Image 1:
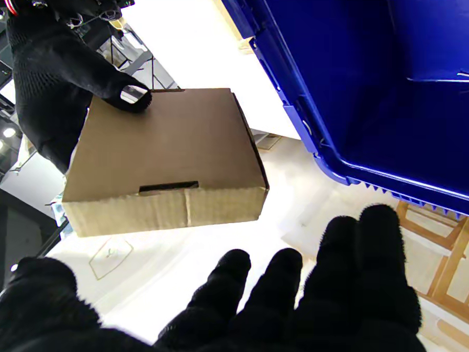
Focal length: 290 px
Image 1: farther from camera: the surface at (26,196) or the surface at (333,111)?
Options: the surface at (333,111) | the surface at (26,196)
the surface at (26,196)
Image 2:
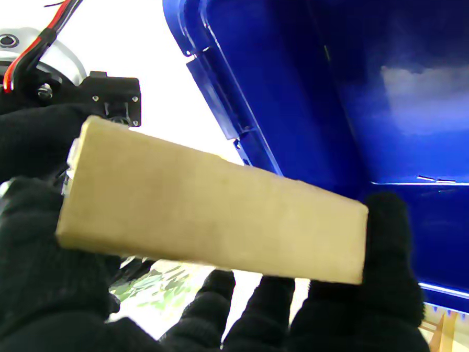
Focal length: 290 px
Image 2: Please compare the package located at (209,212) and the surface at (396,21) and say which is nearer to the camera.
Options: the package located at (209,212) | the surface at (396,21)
the package located at (209,212)
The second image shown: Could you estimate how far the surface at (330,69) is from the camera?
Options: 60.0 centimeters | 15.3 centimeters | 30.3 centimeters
30.3 centimeters
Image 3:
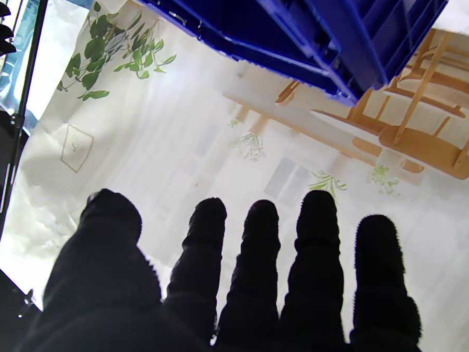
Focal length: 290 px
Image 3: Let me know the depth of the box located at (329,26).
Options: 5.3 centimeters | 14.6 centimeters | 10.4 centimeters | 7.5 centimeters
14.6 centimeters
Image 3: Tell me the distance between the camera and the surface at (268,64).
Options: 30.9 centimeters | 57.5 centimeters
30.9 centimeters
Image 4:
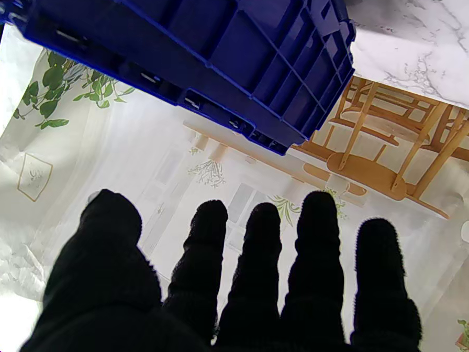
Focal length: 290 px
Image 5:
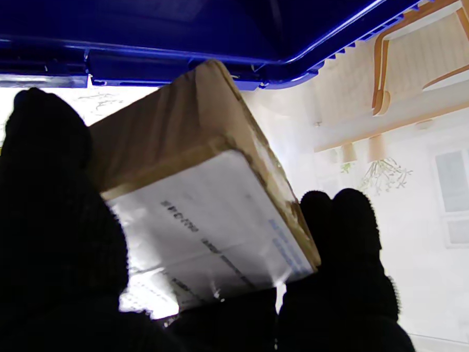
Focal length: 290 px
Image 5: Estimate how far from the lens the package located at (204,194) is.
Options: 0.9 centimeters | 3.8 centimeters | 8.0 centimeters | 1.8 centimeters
8.0 centimeters
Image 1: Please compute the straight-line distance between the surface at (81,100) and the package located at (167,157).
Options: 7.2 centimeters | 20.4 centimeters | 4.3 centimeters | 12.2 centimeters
12.2 centimeters
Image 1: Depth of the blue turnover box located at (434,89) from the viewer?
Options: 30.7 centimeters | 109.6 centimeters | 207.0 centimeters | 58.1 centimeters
30.7 centimeters
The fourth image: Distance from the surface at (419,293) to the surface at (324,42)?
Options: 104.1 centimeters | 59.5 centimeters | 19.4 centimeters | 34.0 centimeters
59.5 centimeters
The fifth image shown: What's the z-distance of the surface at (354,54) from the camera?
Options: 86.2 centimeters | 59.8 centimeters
59.8 centimeters
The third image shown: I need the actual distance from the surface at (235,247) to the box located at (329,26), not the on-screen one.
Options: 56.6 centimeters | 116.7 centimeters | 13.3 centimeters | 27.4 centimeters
56.6 centimeters
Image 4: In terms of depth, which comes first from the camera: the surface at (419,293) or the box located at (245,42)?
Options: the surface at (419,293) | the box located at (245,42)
the box located at (245,42)
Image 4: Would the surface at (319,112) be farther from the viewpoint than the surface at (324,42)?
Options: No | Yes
Yes
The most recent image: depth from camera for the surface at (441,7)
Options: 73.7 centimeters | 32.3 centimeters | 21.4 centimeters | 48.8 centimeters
48.8 centimeters
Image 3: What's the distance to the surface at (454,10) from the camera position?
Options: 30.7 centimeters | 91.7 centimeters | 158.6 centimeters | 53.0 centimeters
30.7 centimeters
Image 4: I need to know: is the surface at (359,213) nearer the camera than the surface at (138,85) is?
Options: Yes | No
No
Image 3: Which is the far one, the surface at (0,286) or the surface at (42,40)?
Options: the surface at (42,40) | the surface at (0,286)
the surface at (0,286)
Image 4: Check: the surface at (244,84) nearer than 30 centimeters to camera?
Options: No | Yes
Yes
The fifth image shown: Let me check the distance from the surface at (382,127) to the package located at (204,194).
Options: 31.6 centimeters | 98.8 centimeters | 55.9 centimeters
55.9 centimeters
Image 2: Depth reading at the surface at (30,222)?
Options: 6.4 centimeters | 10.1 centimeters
6.4 centimeters
